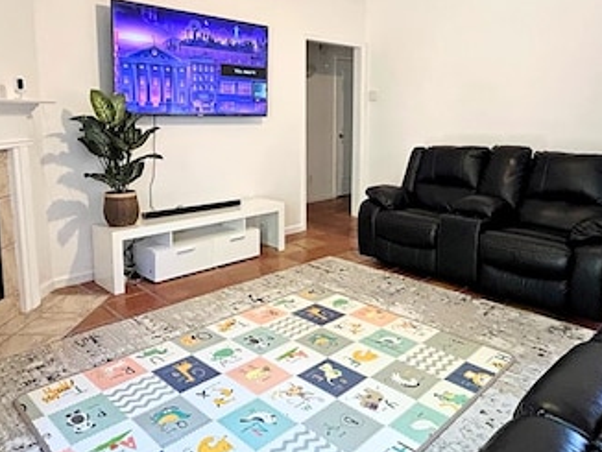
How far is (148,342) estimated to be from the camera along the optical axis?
2698 millimetres

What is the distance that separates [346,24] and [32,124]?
334cm

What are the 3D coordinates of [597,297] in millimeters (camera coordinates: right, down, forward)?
(1754, 408, 2849)

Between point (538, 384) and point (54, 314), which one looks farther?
point (54, 314)

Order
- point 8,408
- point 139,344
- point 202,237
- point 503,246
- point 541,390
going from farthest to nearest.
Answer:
point 202,237 → point 503,246 → point 139,344 → point 8,408 → point 541,390

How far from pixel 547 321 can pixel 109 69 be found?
3.39 metres

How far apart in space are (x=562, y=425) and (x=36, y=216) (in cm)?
318

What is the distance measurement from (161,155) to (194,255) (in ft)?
2.70

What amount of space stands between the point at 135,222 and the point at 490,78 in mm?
3404

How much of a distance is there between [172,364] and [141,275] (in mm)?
1383

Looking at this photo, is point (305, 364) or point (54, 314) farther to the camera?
point (54, 314)

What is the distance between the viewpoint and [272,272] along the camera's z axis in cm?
380

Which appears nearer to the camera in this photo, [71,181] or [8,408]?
[8,408]

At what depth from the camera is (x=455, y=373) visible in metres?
2.38

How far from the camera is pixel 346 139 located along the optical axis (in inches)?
267

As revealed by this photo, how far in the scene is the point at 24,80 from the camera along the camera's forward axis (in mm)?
2972

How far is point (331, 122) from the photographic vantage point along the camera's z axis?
259 inches

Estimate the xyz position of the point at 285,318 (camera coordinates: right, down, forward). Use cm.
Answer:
(-9, 53, 295)

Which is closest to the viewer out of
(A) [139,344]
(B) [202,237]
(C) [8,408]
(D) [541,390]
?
(D) [541,390]

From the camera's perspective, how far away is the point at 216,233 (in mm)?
4017

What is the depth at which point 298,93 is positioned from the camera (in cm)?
467

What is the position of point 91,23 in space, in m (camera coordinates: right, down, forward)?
(-1.47, -1.44, 3.26)

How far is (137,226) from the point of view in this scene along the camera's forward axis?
3447 millimetres
